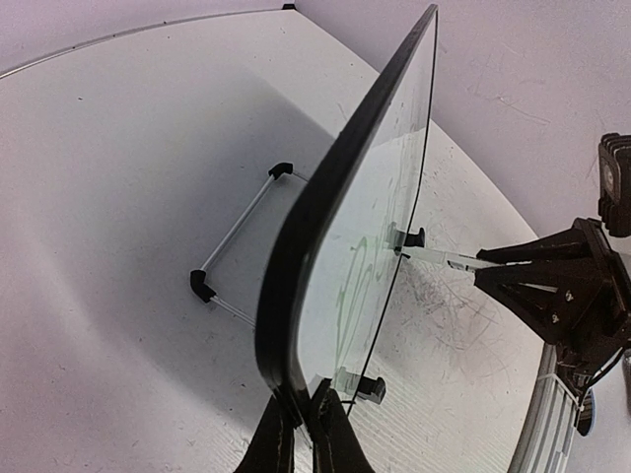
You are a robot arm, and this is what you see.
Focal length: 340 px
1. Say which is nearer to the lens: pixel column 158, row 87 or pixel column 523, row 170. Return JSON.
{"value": "pixel column 158, row 87"}
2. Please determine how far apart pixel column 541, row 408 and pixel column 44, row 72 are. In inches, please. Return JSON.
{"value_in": 28.5}
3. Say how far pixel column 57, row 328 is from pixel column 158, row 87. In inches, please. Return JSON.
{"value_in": 10.8}
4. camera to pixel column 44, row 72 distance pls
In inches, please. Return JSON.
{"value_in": 10.9}
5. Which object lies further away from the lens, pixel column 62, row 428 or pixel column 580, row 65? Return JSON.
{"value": "pixel column 580, row 65"}
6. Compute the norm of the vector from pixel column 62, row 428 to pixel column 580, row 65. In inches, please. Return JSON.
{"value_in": 28.7}
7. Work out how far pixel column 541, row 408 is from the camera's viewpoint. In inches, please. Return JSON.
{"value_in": 12.1}
